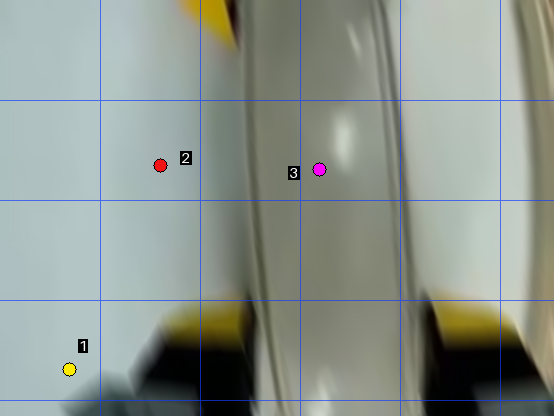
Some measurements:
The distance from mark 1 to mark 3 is 14.7 cm.
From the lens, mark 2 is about 13.5 cm away.
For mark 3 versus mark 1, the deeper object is mark 1.
